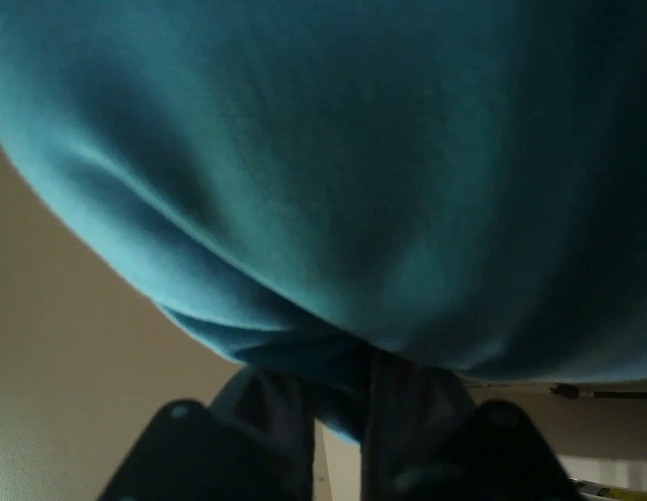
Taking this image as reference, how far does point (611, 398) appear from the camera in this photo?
5.098 ft

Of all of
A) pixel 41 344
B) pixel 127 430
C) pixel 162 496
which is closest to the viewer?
pixel 162 496

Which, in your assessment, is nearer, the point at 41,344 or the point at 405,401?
the point at 405,401

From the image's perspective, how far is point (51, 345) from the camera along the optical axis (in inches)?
56.74

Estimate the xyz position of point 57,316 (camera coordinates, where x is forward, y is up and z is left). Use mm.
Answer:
(1476, -276, 1095)

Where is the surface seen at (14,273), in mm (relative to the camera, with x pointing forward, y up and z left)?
(1358, -94, 1208)

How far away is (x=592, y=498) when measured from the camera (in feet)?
3.103

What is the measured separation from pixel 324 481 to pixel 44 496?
5.019 feet

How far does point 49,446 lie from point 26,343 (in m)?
0.435

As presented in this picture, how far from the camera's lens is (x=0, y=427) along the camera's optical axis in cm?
124.3

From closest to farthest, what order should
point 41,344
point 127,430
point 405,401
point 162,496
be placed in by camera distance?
point 162,496 → point 405,401 → point 41,344 → point 127,430

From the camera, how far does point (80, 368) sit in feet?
5.008

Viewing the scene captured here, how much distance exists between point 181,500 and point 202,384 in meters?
2.085

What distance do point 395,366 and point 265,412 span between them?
1.35 inches

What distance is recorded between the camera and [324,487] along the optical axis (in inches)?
88.31

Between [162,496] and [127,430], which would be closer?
[162,496]

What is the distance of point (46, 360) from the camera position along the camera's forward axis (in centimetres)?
141.5

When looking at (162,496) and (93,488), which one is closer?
(162,496)

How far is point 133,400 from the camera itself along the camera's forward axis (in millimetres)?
1691

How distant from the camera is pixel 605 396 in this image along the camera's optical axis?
1593 millimetres

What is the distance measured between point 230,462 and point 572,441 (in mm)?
1719

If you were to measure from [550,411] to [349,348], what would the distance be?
198.9cm

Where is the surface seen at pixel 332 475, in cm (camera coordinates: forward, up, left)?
(223.2, -137.3, -5.0)
